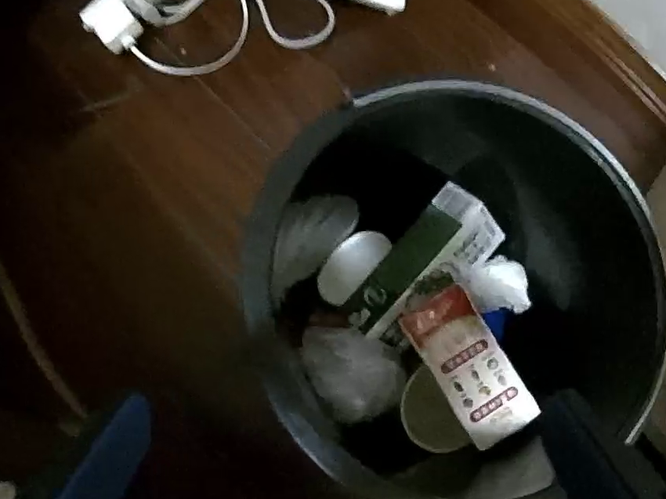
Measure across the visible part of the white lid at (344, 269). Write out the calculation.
Real size ≈ 7.2 cm
Opposite edges: (321, 297), (377, 232)
Size in pixels = sqrt((377 - 321)^2 + (297 - 232)^2) = 86 px
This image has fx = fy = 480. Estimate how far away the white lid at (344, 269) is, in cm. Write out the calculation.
Distance = focal length * real size / size in pixels = 480 * 7.2 / 86 = 40.2 cm
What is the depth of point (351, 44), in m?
0.56
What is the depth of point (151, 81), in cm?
52.6
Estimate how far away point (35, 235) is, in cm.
46.4
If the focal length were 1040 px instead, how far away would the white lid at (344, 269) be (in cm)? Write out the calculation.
Distance = focal length * real size / size in pixels = 1040 * 7.2 / 86 = 87.1 cm
